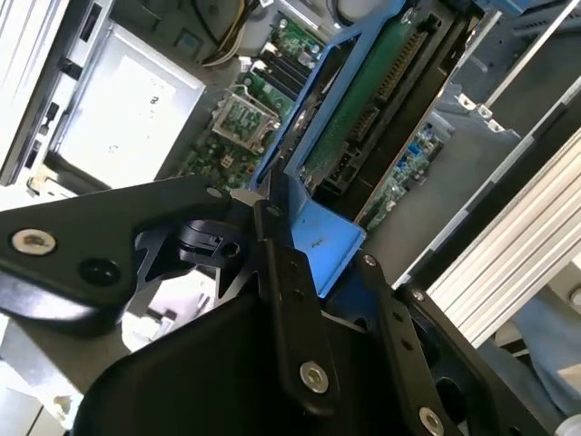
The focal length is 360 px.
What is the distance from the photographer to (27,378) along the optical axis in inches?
2.44

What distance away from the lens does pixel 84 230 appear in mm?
73

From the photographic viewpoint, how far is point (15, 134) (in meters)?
0.272

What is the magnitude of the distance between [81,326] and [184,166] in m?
0.400

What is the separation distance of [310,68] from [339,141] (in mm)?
296

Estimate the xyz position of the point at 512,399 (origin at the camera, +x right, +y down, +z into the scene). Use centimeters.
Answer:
(5.5, 4.5, 8.8)

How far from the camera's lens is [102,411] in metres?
0.051

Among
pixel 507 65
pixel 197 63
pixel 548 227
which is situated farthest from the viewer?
pixel 548 227

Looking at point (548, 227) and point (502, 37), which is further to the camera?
point (548, 227)

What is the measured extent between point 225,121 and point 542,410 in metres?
0.945

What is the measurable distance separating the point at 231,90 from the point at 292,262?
339mm

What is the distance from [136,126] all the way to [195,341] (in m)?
0.260

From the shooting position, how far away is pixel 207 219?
0.101 metres

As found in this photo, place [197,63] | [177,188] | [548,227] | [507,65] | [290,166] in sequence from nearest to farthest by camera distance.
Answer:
1. [177,188]
2. [290,166]
3. [197,63]
4. [507,65]
5. [548,227]

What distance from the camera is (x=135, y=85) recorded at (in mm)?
275

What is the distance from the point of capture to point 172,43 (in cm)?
40.1

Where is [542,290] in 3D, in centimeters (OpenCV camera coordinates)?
(68.5, 19.8, 96.3)

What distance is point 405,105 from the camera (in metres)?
0.129

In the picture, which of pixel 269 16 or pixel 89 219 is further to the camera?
pixel 269 16

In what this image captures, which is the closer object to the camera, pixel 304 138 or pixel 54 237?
pixel 54 237

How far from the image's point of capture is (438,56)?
0.413 feet

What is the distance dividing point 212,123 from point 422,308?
34.6 centimetres

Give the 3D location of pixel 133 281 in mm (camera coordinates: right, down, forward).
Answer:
(-30, 12, 69)
